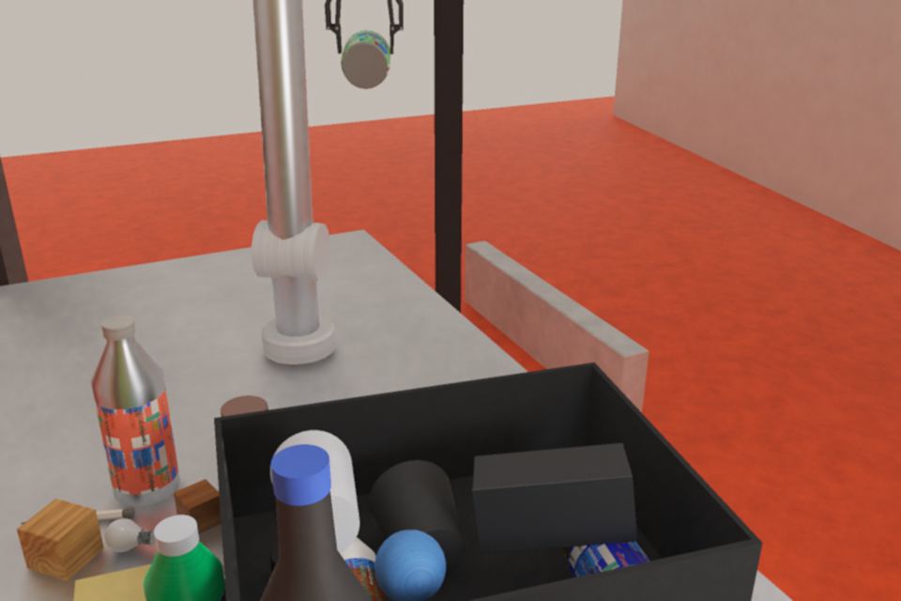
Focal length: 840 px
Q: Give the depth of the ball near (409, 566) relative to the camera.
A: 64.1 centimeters.
Q: Give the depth of the box near (554, 499) relative to the camera.
A: 70.5 centimeters.
Q: Give the depth of the cube near (60, 539) relative to the camera.
A: 75.4 centimeters.
